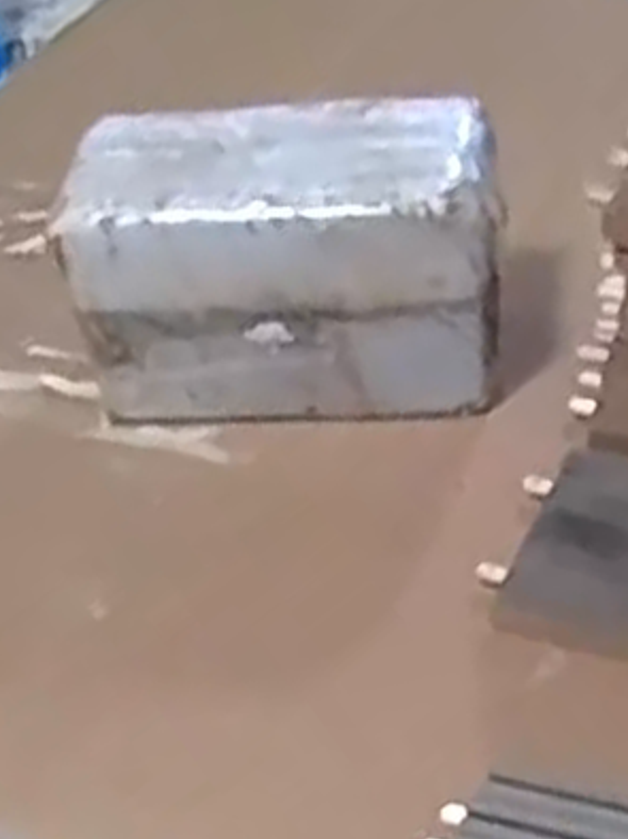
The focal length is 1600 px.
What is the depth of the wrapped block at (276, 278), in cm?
79.7
